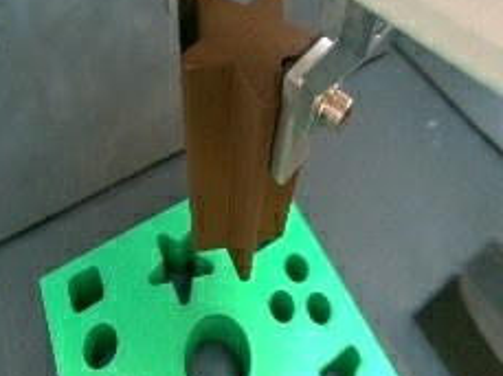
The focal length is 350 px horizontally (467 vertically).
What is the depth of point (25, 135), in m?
0.345
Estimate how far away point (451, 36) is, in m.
0.061
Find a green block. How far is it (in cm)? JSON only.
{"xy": [293, 328], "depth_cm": 28.0}
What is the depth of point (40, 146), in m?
0.353
